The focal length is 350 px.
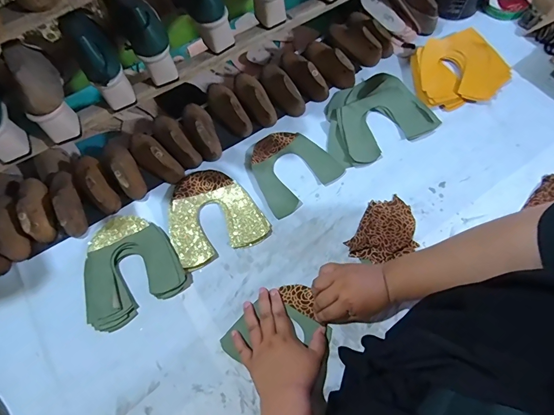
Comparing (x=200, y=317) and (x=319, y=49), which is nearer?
(x=200, y=317)

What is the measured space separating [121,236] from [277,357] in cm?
33.7

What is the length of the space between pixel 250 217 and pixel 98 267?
269 millimetres

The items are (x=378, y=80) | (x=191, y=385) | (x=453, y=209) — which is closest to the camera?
(x=191, y=385)

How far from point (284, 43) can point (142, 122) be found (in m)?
0.432

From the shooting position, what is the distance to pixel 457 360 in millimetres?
267

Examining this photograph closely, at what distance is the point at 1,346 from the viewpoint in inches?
22.36

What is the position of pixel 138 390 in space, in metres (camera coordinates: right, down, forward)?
(-0.214, 0.284, 0.535)

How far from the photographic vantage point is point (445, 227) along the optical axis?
23.61 inches

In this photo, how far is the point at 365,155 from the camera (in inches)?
25.80

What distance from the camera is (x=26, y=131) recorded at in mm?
570

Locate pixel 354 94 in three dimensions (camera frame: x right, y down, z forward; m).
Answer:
(0.157, -0.227, 0.702)

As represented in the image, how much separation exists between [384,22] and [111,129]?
684 mm

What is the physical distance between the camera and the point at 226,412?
51.8 cm

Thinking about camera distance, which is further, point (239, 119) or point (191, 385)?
point (239, 119)

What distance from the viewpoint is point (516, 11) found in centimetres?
74.7

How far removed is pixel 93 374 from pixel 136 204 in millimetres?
289

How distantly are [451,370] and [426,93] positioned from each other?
0.558 meters

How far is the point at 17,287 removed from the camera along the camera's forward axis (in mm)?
603

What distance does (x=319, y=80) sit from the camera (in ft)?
2.212

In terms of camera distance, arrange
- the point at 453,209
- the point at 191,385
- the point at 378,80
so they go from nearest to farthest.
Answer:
the point at 191,385
the point at 453,209
the point at 378,80

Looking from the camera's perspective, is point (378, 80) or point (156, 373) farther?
point (378, 80)

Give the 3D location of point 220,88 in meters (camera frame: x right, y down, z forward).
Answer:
(-0.113, -0.241, 0.703)
